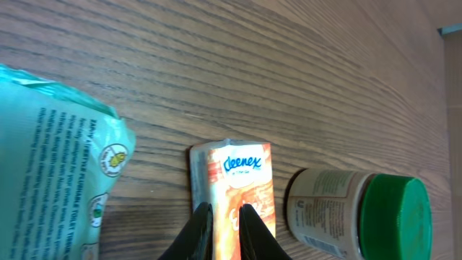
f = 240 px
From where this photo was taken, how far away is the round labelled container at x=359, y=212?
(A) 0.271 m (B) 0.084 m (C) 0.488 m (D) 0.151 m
D
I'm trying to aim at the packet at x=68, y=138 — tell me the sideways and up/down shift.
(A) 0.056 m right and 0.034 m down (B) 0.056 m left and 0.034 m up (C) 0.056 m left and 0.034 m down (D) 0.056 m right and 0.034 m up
B
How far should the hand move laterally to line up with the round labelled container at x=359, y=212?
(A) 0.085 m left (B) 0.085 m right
B
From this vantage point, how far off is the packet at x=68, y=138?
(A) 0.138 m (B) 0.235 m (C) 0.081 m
C
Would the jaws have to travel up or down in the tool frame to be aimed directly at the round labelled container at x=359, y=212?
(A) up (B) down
B
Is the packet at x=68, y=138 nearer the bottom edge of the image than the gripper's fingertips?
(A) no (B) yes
A
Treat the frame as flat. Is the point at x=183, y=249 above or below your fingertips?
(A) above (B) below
B
